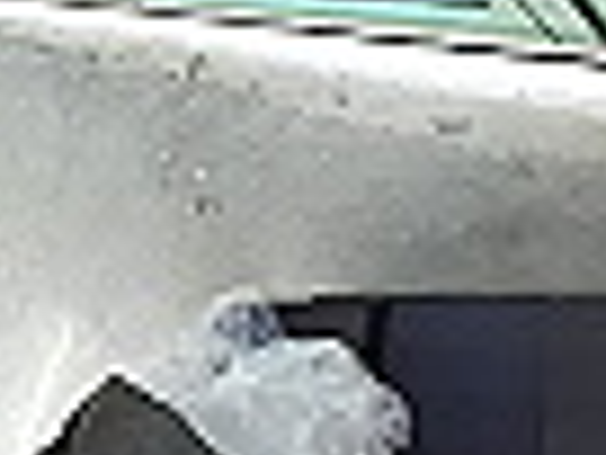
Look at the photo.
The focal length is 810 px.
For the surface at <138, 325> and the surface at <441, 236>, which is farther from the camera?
the surface at <138, 325>

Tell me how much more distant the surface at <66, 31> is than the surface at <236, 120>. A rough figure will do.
1 ft

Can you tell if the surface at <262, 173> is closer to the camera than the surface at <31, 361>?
yes

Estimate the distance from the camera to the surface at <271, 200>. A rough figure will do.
5 ft

